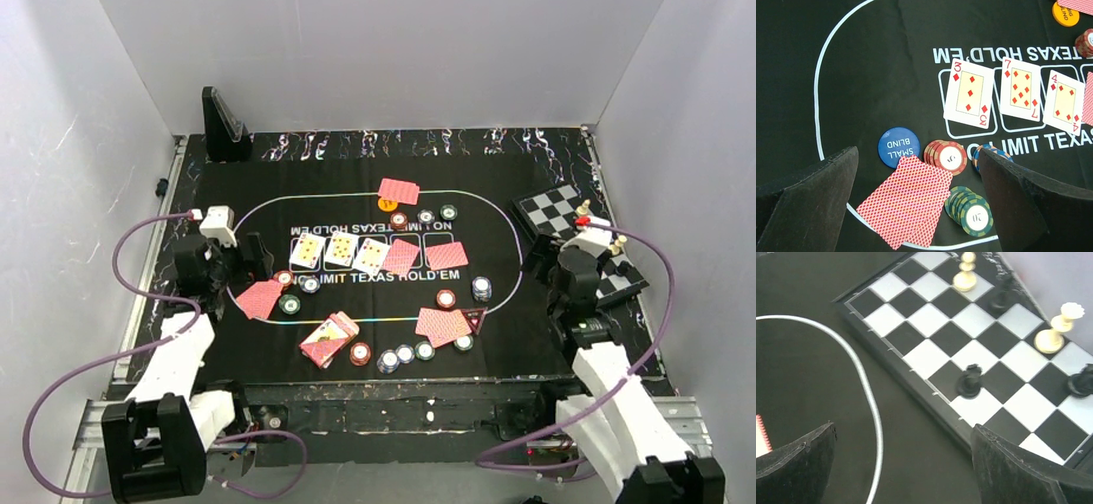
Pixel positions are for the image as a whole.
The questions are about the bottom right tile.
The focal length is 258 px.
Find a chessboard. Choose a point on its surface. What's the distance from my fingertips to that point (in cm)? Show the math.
Where the fingertips would meet: at (901, 430), depth ≈ 14.9 cm
Chessboard: at (983, 335), depth ≈ 27.8 cm
Ahead = object depth − fingertip depth = 27.8 − 14.9 = 12.9 cm
Right of the fingertips ≈ 8.7 cm
Down from the fingertips ≈ -8.6 cm
Distance = √(ahead² + right² + down²) = √(12.9² + 8.7² + (-8.6)²) = 17.8 cm
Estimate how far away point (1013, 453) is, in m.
0.099
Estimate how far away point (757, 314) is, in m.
0.364
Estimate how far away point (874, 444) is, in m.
0.281
